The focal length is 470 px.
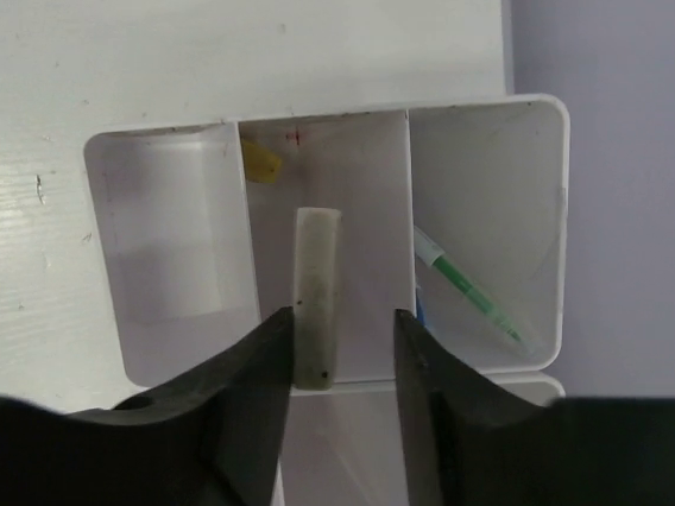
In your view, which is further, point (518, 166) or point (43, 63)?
point (43, 63)

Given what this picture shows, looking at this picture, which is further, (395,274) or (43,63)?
(43,63)

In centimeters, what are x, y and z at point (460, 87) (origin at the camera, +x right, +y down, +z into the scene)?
(7.5, -10.1, 28.2)

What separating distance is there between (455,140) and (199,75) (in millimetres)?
128

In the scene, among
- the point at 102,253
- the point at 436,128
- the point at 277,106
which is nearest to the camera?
the point at 436,128

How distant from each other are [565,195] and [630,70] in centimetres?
17.1

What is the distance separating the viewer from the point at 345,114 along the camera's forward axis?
15.3cm

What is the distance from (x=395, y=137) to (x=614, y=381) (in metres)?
0.274

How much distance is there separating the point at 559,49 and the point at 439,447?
0.316 m

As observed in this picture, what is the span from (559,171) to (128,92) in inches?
7.36

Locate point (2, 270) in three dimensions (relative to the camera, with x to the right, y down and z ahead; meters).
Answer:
(-0.147, 0.008, 0.210)

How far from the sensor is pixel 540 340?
16.6cm

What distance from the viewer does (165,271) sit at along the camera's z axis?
23.5 cm

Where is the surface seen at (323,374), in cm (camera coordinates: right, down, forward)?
(-0.4, 3.9, 15.1)

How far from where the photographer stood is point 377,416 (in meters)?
0.215

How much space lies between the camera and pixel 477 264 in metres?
0.184

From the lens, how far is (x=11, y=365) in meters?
0.218

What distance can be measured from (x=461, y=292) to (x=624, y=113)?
0.595 ft

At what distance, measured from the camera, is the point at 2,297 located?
0.212 metres

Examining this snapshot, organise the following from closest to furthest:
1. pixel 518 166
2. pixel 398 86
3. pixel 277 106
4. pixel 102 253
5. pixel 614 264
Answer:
pixel 518 166 → pixel 102 253 → pixel 277 106 → pixel 398 86 → pixel 614 264

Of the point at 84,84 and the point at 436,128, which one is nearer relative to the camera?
the point at 436,128

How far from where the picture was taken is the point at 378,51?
25.9 centimetres

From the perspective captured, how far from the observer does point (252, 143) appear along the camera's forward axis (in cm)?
22.4
